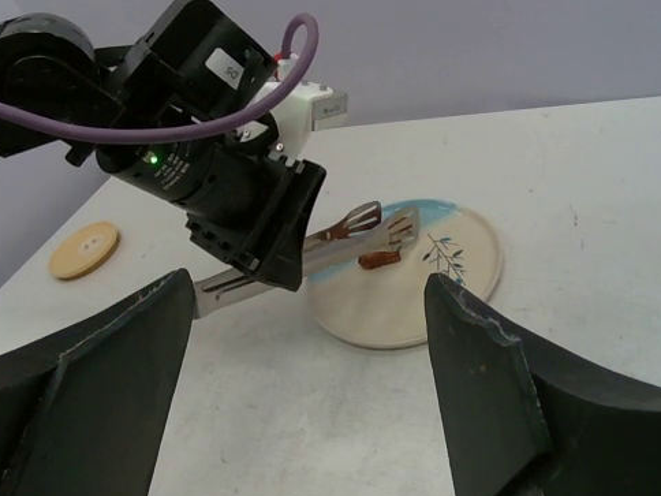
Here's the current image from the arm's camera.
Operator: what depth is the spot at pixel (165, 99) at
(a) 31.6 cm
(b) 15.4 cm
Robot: a
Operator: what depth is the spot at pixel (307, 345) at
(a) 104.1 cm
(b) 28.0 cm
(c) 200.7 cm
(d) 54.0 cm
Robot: d
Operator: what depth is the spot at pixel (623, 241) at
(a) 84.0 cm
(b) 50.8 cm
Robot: b
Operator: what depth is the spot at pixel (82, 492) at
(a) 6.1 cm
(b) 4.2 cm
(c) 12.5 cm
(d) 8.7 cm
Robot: d
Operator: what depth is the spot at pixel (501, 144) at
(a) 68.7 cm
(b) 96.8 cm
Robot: a
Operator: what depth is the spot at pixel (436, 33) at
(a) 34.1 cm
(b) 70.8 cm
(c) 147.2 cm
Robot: b
